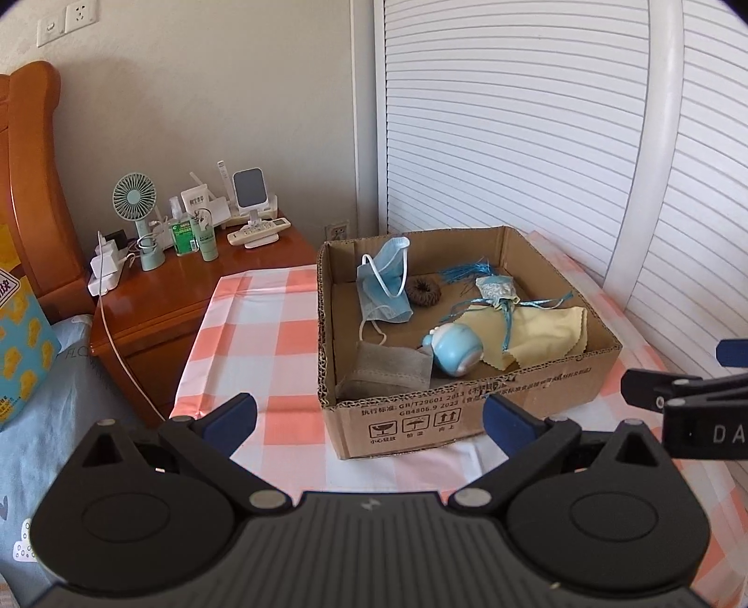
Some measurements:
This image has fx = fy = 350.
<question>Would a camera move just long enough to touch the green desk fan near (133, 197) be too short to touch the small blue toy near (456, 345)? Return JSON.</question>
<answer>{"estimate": "no"}</answer>
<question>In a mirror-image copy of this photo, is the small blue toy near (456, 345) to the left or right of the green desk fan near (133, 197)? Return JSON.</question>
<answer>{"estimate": "left"}</answer>
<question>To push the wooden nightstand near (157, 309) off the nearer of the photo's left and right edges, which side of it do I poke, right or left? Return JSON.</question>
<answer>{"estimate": "right"}</answer>
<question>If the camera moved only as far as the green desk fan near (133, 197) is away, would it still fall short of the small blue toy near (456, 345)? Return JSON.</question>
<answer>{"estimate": "no"}</answer>
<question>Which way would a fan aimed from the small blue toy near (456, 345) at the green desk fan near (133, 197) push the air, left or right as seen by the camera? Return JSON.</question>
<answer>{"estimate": "left"}</answer>
